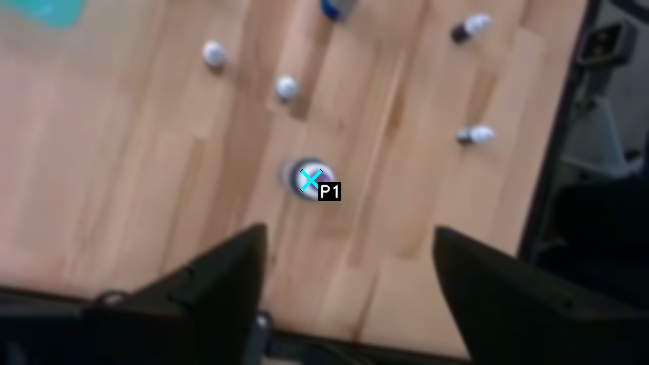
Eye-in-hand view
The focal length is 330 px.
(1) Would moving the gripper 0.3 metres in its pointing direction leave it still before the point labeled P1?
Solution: no
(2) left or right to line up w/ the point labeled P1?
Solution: left
